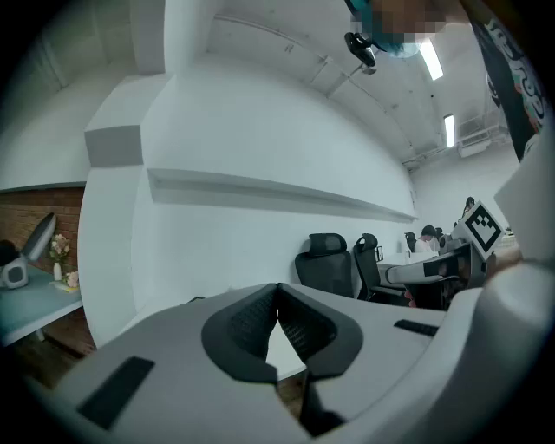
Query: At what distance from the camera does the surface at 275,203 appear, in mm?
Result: I'd estimate 1003 millimetres.
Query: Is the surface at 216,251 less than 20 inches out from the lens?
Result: Nope
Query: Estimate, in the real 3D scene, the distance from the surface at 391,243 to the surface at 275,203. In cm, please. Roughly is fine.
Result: roughly 211 centimetres
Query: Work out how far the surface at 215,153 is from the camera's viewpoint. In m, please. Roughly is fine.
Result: Around 0.71 metres.
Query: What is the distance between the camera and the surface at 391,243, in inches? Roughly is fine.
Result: I'd estimate 69 inches.
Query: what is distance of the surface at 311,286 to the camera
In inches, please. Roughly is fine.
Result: I'd say 35 inches.
